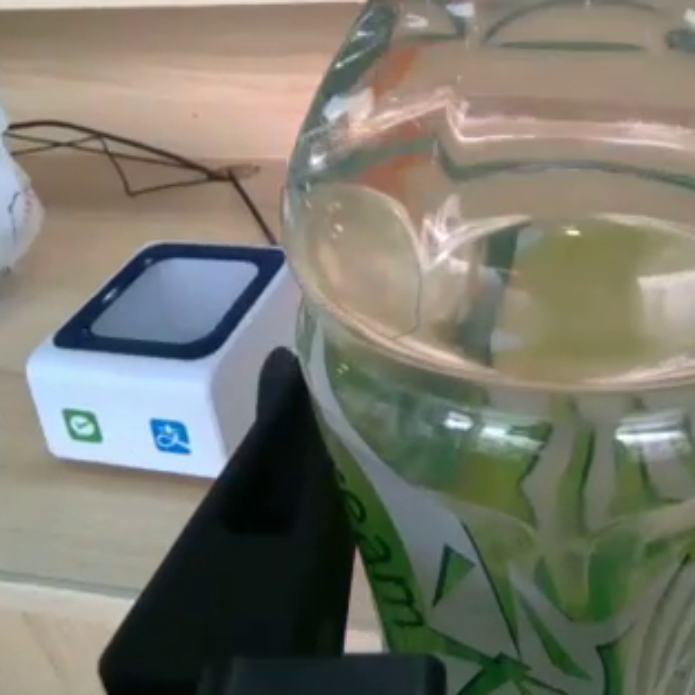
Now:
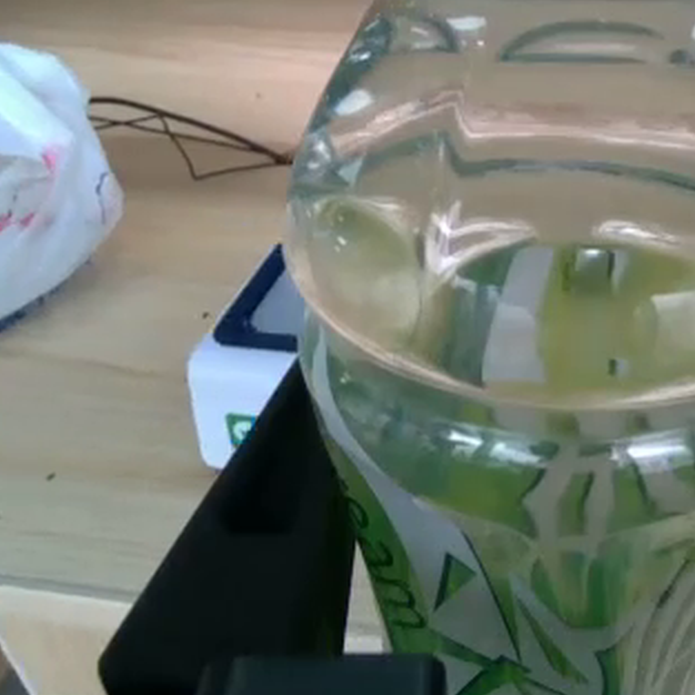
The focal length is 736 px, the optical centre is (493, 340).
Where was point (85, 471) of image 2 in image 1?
out of view
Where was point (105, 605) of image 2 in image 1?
out of view
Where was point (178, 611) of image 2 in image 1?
on the gripper
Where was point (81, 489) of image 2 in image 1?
out of view
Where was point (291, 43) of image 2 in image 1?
[219, 66]
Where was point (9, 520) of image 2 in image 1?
out of view
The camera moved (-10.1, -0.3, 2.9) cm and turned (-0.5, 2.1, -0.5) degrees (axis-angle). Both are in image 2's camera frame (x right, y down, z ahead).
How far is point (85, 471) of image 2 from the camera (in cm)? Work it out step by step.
In image 1: out of view, so can't triangulate
Estimated depth ≈ 32.7 cm
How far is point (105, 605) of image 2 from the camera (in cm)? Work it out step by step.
In image 1: out of view, so can't triangulate
Estimated depth ≈ 27.1 cm
